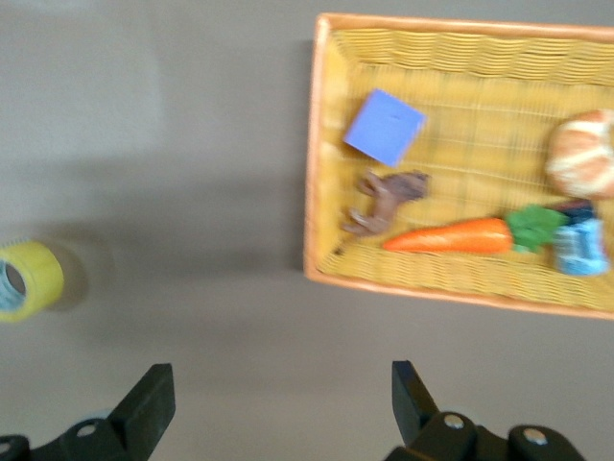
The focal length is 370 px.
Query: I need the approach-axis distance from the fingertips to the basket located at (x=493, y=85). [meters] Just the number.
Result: 0.273
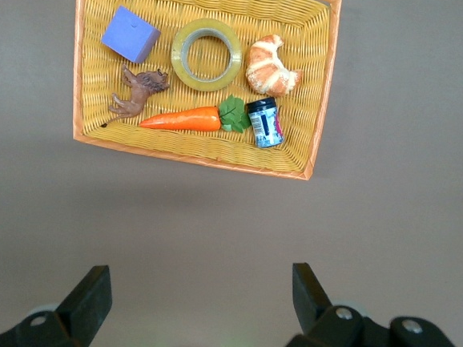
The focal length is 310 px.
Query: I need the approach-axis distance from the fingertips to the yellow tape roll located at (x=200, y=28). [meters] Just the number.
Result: 0.339
